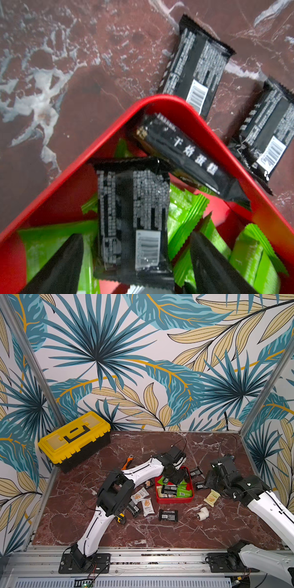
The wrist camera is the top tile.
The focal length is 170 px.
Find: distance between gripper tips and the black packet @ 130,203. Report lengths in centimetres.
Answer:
2 centimetres.
